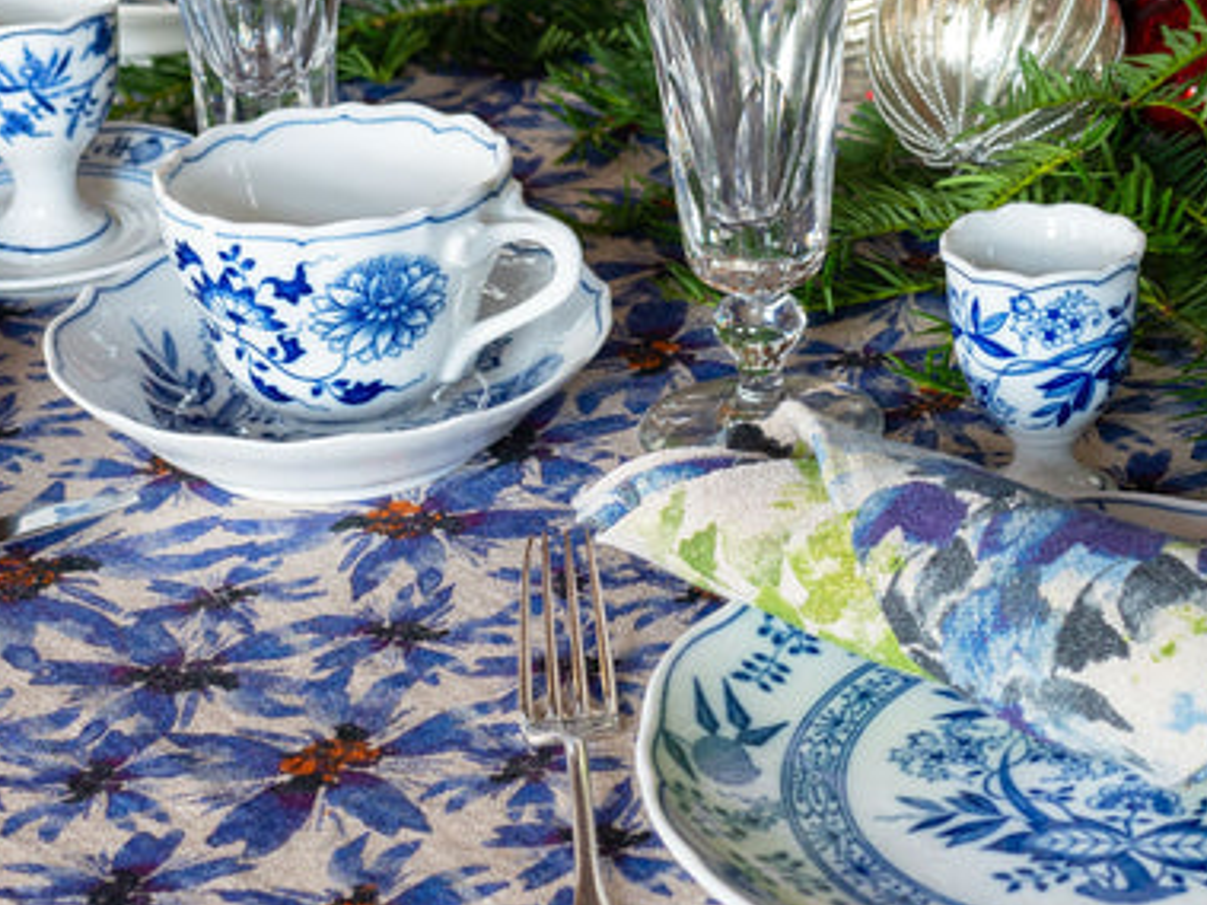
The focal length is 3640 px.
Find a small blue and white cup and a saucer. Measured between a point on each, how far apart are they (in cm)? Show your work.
Small blue and white cup: pixel (355, 253), depth ≈ 96.9 cm
Saucer: pixel (288, 457), depth ≈ 97.3 cm
Offset across the image ≈ 5.7 cm
Depth offset = 97.3 − 96.9 = 0.4 cm
Distance = √(offset across the image² + depth offset²) = √(5.7² + 0.4²) = 5.7 cm
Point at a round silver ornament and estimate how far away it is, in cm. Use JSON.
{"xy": [985, 39], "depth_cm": 107.8}
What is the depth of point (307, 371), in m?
0.991
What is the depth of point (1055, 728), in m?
0.852
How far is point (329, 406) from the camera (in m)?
1.004
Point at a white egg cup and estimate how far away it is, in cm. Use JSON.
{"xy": [36, 90], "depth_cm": 112.0}
